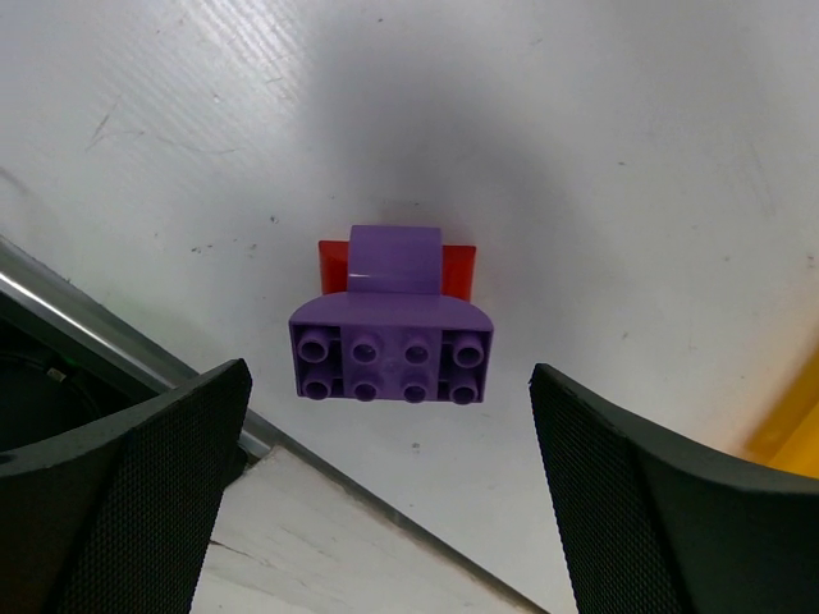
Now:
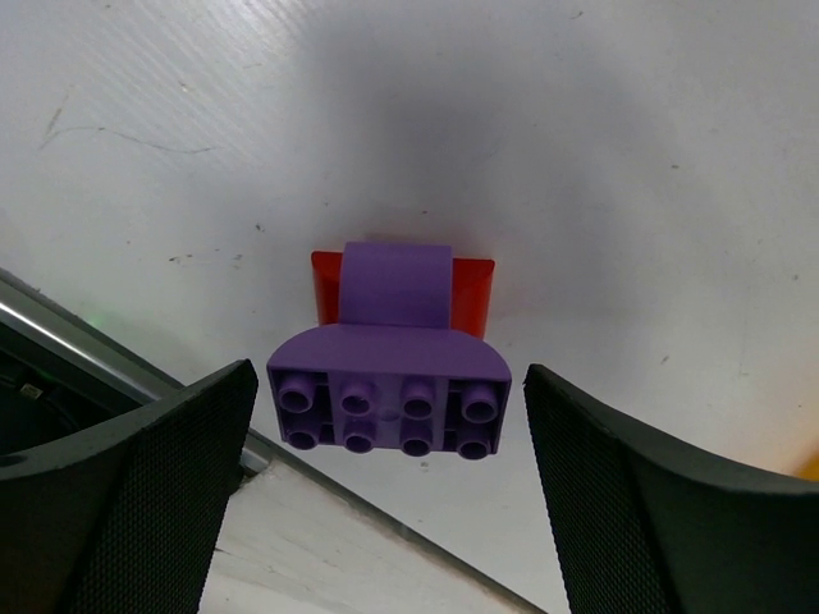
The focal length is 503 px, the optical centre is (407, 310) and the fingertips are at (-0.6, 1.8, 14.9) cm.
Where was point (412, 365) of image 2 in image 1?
[411, 320]
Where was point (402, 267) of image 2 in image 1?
[400, 244]
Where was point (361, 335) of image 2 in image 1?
[367, 299]
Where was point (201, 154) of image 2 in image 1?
[226, 154]
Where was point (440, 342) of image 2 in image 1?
[434, 303]
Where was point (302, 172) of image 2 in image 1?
[312, 169]
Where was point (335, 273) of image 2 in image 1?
[342, 253]
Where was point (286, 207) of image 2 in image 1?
[297, 201]
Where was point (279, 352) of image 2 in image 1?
[299, 311]
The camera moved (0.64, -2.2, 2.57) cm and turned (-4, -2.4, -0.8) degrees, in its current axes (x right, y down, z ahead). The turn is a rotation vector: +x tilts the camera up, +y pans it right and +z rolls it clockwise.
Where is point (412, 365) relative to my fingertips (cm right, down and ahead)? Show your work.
Match in image 1: (411, 320)
Lens distortion: small
Without the rotation = (411, 320) rotated by (4, 2.4, 0.8) degrees = (432, 285)
Disparity in y = 285 - 365 = -80 px
Pixels from centre = 285 - 310 = -25 px
Depth = (focal length · move down - pixels from centre · move ahead) / disparity = (503 · (-2.2) - (-25) · 2.57) / (-80) = (-1106.6 - (-64.25)) / (-80) = -1042.35 / (-80) = 13.0 cm
Right of the camera = (x - centre x) · depth / focal length = (412 - 407) · 13.0 / 503 = 0.1 cm
Down from the camera = (y - centre y) · depth / focal length = (365 - 310) · 13.0 / 503 = 1.4 cm
Offset = (right, down, depth) - fingertips = (0.1, 1.4, 13.0) - (-0.6, 1.8, 14.9) = (0.7, -0.4, -1.9) cm
If I closed now, would that point be between the fingertips? maybe
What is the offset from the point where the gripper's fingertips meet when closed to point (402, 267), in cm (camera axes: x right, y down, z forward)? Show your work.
Match in image 1: (400, 244)
Lens distortion: small
Without the rotation = (400, 244) rotated by (4, 2.4, 0.8) degrees = (422, 208)
Disparity in y = 208 - 267 = -59 px
Pixels from centre = 208 - 310 = -102 px
Depth = (focal length · move down - pixels from centre · move ahead) / disparity = (503 · (-2.2) - (-102) · 2.57) / (-59) = (-1106.6 - (-262.14)) / (-59) = -844.46 / (-59) = 14.3 cm
Right of the camera = (x - centre x) · depth / focal length = (402 - 407) · 14.3 / 503 = -0.1 cm
Down from the camera = (y - centre y) · depth / focal length = (267 - 310) · 14.3 / 503 = -1.2 cm
Offset = (right, down, depth) - fingertips = (-0.1, -1.2, 14.3) - (-0.6, 1.8, 14.9) = (0.5, -3.0, -0.6) cm
If I closed now, would that point be between the fingertips? no
